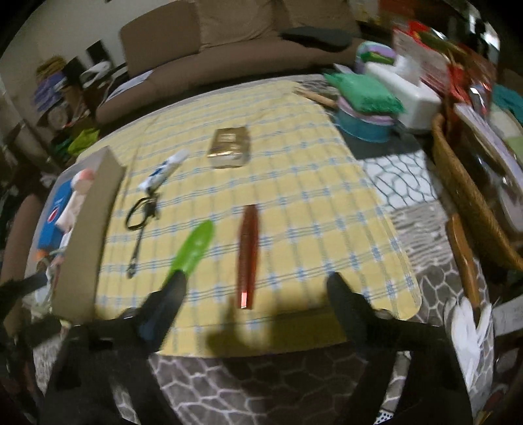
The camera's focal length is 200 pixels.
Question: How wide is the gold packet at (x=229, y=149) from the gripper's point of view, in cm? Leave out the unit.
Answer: 6.1

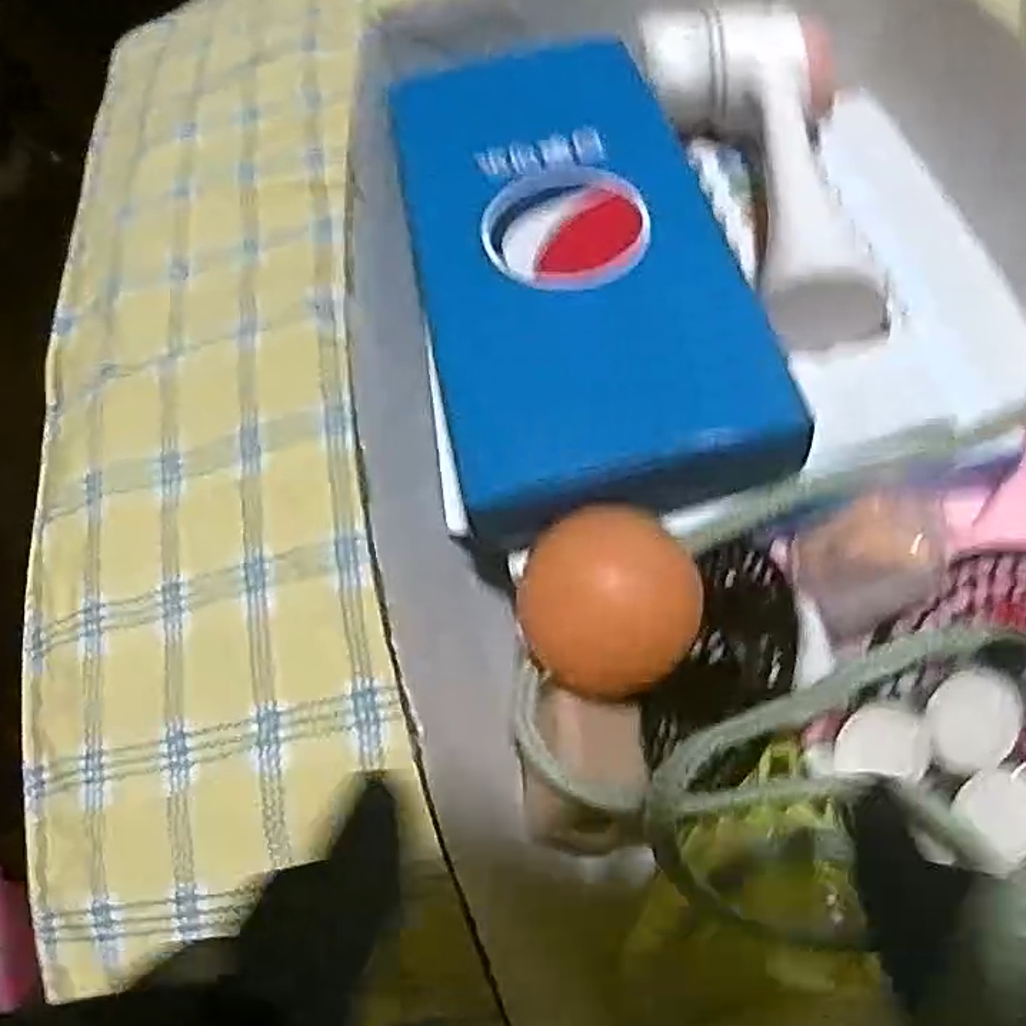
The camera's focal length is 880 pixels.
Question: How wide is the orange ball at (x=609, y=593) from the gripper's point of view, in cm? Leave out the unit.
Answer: 3.7

